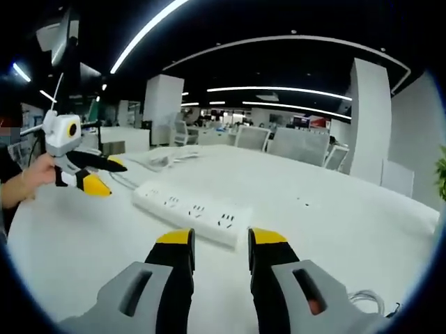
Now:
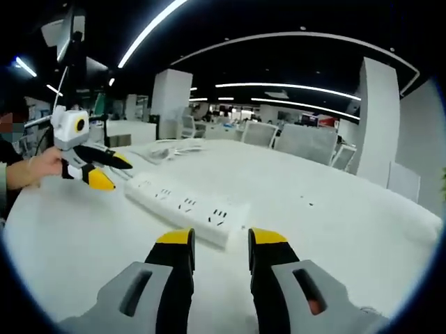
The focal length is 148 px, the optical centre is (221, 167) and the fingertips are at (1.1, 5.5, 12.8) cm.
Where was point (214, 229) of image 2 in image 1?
[223, 231]
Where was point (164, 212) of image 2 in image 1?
[174, 219]
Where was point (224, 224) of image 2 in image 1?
[232, 227]
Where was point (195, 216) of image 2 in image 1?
[205, 220]
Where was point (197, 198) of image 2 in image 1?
[205, 204]
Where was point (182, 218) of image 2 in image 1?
[192, 223]
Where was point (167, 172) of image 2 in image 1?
[168, 180]
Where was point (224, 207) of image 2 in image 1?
[231, 211]
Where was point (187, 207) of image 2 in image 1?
[197, 212]
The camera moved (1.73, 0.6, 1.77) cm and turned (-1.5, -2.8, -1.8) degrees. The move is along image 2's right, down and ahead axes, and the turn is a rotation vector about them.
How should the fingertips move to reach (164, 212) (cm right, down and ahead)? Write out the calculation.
Match in image 1: (174, 219)
Lens distortion: small
Corrected for the turn = (174, 219) rotated by (1.5, 2.8, 1.8) degrees = (181, 213)
Disparity in x = 181 - 164 = 17 px
Pixels from centre = 181 - 221 = -40 px
Depth = (focal length * move right - pixels from centre * move ahead) / disparity = (148 * 1.73 - (-40) * 1.77) / 17 = (256.04 - (-70.8)) / 17 = 326.84 / 17 = 19.2 cm
Right of the camera ≈ -8.2 cm
Down from the camera ≈ 6.5 cm
Offset = (right, down, depth) - fingertips = (-8.2, 6.5, 19.2) - (1.1, 5.5, 12.8) = (-9.3, 1.0, 6.4) cm
Between the fingers? no
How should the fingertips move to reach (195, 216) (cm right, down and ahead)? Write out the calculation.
Match in image 1: (205, 220)
Lens distortion: small
Corrected for the turn = (205, 220) rotated by (1.5, 2.8, 1.8) degrees = (211, 215)
Disparity in x = 211 - 195 = 16 px
Pixels from centre = 211 - 221 = -10 px
Depth = (focal length * move right - pixels from centre * move ahead) / disparity = (148 * 1.73 - (-10) * 1.77) / 16 = (256.04 - (-17.7)) / 16 = 273.74 / 16 = 17.1 cm
Right of the camera ≈ -3.2 cm
Down from the camera ≈ 6.0 cm
Offset = (right, down, depth) - fingertips = (-3.2, 6.0, 17.1) - (1.1, 5.5, 12.8) = (-4.3, 0.5, 4.3) cm
Between the fingers? no
